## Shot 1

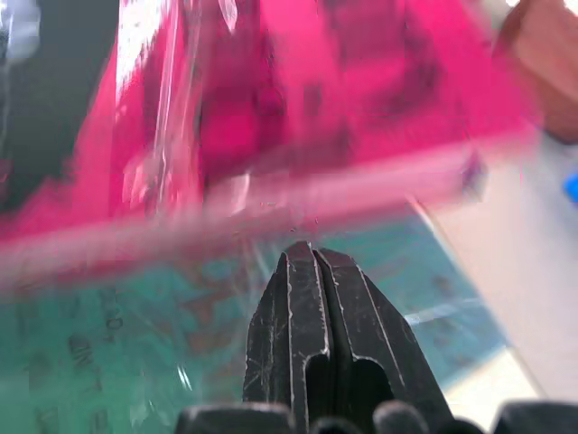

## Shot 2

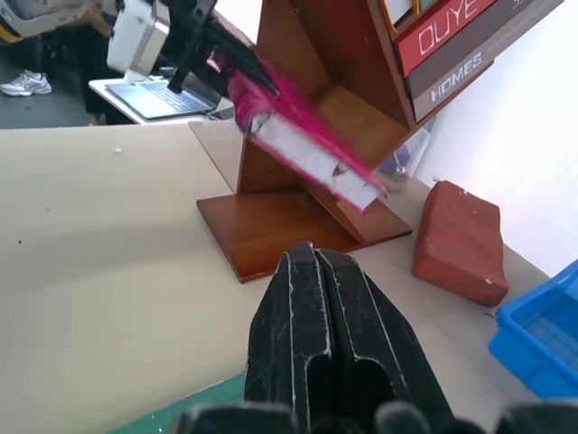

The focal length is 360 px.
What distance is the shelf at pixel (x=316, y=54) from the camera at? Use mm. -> approx. 429 mm
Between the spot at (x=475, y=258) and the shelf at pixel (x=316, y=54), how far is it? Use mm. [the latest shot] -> approx. 336 mm
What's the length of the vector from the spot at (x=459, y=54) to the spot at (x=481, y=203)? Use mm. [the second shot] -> approx. 339 mm
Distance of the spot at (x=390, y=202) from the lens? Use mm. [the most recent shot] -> approx. 639 mm
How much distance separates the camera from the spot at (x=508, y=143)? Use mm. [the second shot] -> approx. 717 mm
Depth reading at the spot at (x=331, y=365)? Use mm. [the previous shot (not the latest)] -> approx. 61 mm
